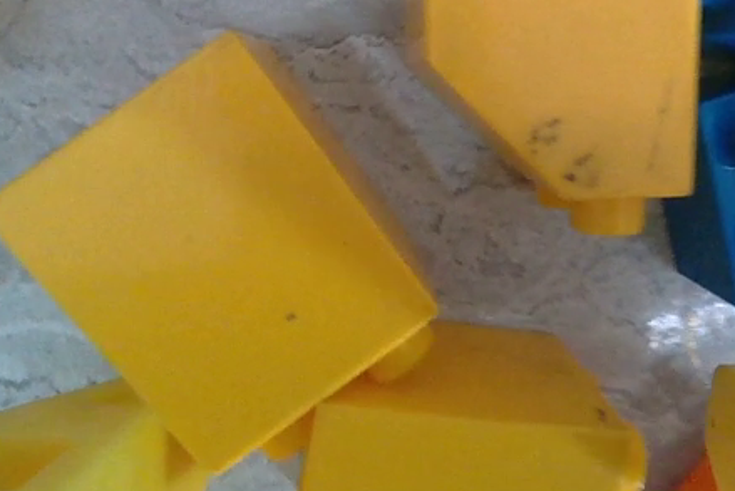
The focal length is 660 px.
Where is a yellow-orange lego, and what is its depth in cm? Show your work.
Location: (206, 233)
Opposite edges: (112, 113), (321, 398)
Apparent span = √((321 - 112)² + (398 - 113)²) = 353 px
Actual span ≈ 3.7 cm
Distance = focal length × actual span / apparent span = 660 × 3.7 / 353 = 6.9 cm
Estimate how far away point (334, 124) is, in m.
0.100
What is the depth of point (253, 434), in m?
0.071
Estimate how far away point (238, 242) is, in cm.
6.9
